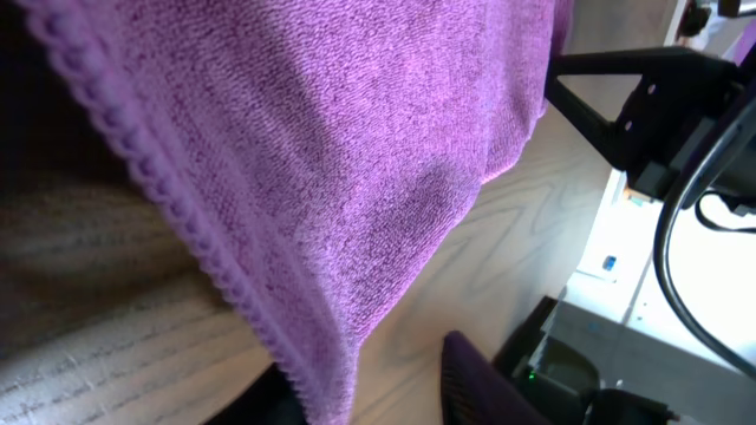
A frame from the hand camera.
| lateral gap to the mauve cloth at pixel (313, 122) (centimetres; positive means left) | 1.7 |
| up-down alignment to the mauve cloth at pixel (313, 122), tool frame (centimetres; positive means up) | 4.8 |
| distance from camera to the mauve cloth at pixel (313, 122) (centimetres) | 10.4 |
